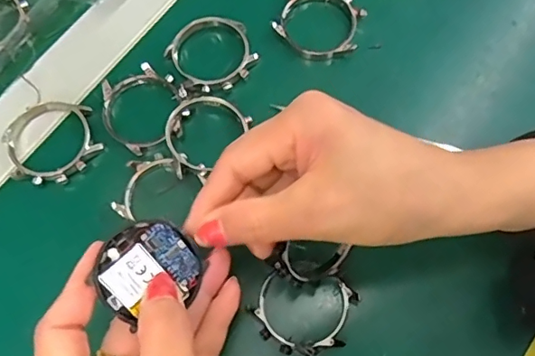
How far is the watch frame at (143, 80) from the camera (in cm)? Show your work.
Endpoints: (142, 63), (142, 155)
True size ≈ 5.4 cm
Size in pixels = 155 − 63 = 92 px
Focal length ≈ 510 px
Depth = focal length × true size ÷ size in pixels = 510 × 5.4 ÷ 92 = 29.9 cm
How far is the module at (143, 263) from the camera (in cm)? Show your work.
Endpoints: (98, 295), (199, 250)
True size ≈ 4.6 cm
Size in pixels = √((199 − 98)² + (295 − 250)²) = 111 px
Depth = focal length × true size ÷ size in pixels = 510 × 4.6 ÷ 111 = 21.1 cm
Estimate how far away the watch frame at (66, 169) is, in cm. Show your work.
Endpoints: (3, 144), (103, 144)
True size ≈ 5.7 cm
Size in pixels = 103 − 3 = 100 px
Depth = focal length × true size ÷ size in pixels = 510 × 5.7 ÷ 100 = 29.1 cm
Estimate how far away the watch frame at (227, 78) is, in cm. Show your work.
Endpoints: (177, 72), (245, 28)
True size ≈ 4.9 cm
Size in pixels = √((245 − 177)² + (72 − 28)²) = 81 px
Depth = focal length × true size ÷ size in pixels = 510 × 4.9 ÷ 81 = 30.9 cm
